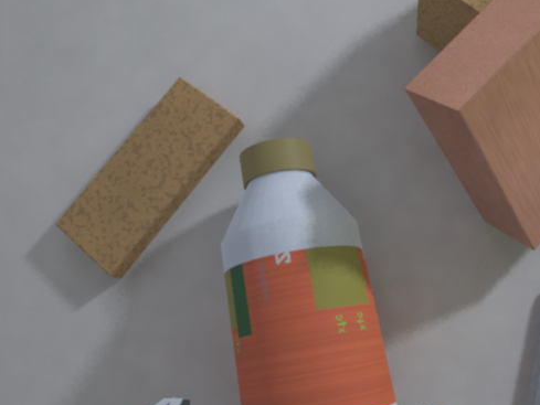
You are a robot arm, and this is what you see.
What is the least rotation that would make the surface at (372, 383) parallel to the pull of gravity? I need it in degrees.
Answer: approximately 37 degrees
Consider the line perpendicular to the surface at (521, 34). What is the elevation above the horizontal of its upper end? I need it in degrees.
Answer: approximately 57 degrees
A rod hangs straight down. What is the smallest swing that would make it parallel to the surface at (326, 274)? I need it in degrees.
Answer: approximately 58 degrees
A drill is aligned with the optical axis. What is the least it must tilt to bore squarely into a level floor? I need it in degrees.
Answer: approximately 19 degrees
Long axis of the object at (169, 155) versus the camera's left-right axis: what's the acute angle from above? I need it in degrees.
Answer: approximately 51 degrees
